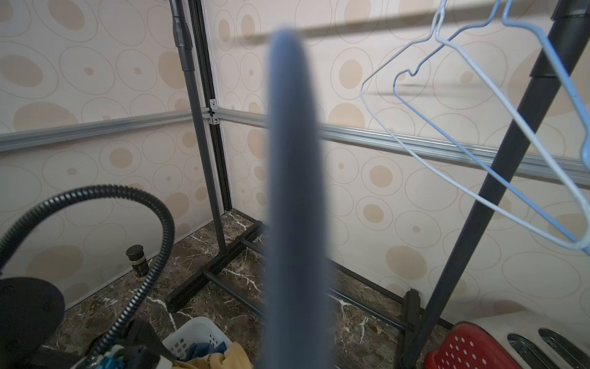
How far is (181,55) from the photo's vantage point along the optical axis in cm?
43.9

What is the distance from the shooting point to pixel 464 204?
45.7 cm

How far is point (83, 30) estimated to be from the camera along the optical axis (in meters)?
0.505

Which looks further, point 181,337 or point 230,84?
point 230,84

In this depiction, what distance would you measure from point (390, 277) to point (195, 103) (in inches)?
27.83

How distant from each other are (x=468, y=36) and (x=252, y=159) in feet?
2.195

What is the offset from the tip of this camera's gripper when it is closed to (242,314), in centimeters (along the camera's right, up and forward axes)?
(-2.0, 0.4, -1.6)

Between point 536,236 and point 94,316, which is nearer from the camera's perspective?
point 536,236

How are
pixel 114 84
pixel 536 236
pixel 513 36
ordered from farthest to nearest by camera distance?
pixel 114 84 > pixel 536 236 > pixel 513 36

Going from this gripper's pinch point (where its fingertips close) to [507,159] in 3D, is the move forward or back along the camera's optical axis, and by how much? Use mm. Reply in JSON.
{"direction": "forward", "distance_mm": 132}

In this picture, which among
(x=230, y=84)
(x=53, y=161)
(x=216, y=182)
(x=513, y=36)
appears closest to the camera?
(x=513, y=36)

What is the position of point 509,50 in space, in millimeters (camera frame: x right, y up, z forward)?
(353, 204, 337)

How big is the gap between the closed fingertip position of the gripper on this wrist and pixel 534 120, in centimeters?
28.7

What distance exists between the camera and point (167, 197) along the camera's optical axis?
0.781 metres

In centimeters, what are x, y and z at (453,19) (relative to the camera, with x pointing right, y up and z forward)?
(28.0, 26.9, 36.1)

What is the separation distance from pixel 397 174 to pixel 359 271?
0.348m

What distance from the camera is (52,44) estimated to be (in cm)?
47.3

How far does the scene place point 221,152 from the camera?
2.931 feet

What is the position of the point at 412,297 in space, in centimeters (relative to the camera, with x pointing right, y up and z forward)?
(32.2, -29.1, 56.1)

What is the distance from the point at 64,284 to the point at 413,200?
0.999 m

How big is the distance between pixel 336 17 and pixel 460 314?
2.495 feet

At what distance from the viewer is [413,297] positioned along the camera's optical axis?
561 mm

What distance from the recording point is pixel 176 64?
2.274 ft

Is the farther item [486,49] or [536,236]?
[536,236]

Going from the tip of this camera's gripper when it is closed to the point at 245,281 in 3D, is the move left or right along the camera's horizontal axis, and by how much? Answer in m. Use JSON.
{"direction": "left", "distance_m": 0.154}

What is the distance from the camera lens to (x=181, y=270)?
2.208 ft

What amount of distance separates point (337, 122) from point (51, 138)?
0.699 m
